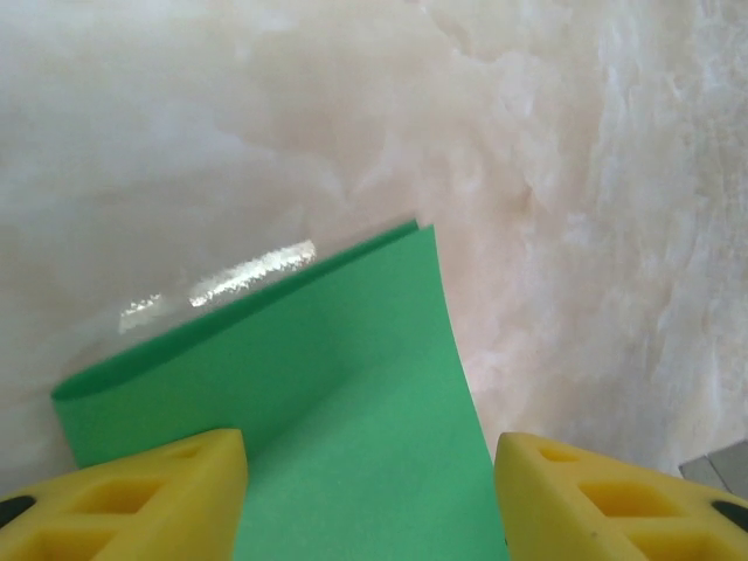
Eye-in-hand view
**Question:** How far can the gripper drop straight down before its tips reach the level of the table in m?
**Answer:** 0.02 metres.

